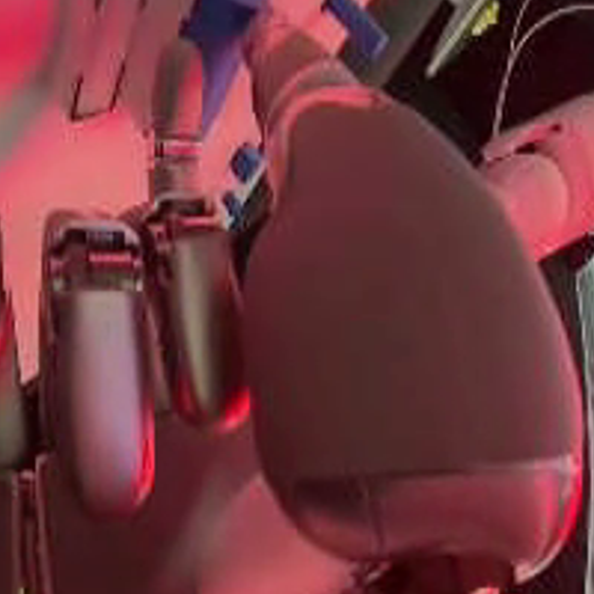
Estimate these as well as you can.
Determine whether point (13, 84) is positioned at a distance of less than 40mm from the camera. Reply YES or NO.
NO.
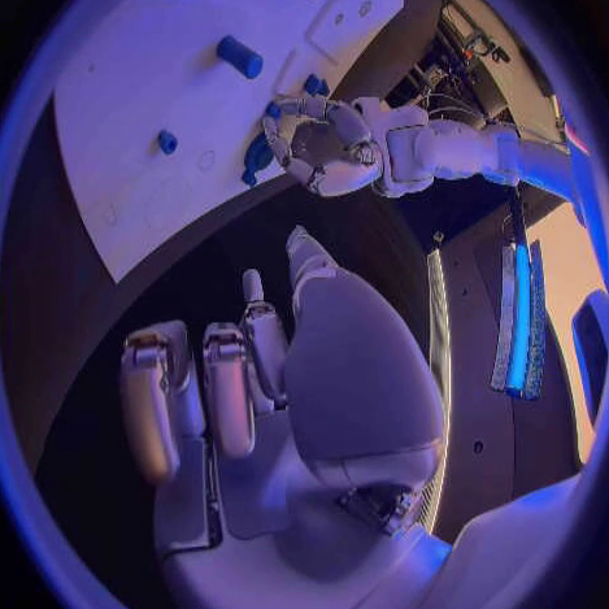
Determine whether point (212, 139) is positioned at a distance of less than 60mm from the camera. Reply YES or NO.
NO.
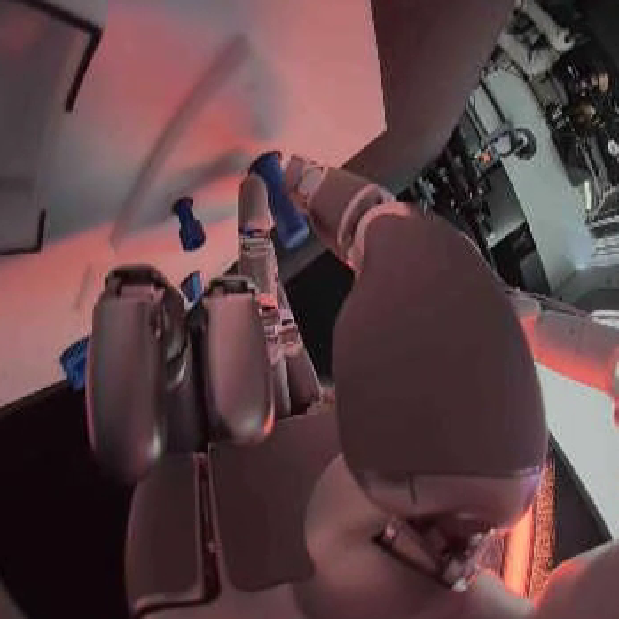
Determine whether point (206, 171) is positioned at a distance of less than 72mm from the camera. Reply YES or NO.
NO.
